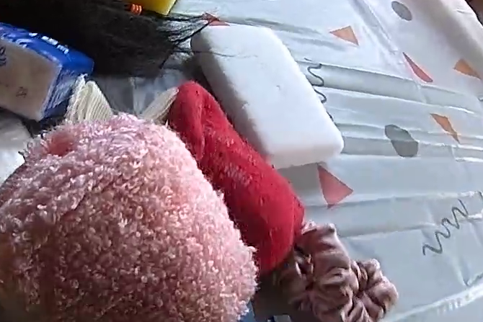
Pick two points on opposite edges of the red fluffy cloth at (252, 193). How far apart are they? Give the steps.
Actual span ≈ 8.1 cm
Edges: (186, 82), (289, 254)
Span in pixels = sqrt((289 - 186)^2 + (254 - 82)^2) = 200 px
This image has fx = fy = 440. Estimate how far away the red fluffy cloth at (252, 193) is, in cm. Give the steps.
Depth = focal length * actual span / span in pixels = 440 * 8.1 / 200 = 17.8 cm
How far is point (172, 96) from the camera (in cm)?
17.4
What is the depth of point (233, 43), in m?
0.247
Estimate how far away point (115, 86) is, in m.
0.228
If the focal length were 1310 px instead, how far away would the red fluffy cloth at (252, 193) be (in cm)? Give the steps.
Depth = focal length * actual span / span in pixels = 1310 * 8.1 / 200 = 53.1 cm
